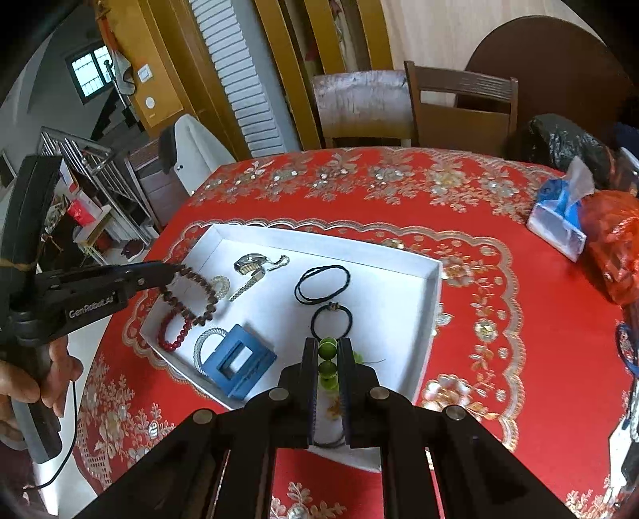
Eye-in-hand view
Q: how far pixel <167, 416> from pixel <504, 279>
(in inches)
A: 17.7 inches
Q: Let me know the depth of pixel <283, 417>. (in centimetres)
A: 7.3 centimetres
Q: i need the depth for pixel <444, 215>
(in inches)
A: 12.5 inches
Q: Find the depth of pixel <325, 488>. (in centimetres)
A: 16.6 centimetres
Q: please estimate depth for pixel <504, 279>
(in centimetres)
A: 24.2 centimetres
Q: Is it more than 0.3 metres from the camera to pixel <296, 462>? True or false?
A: False
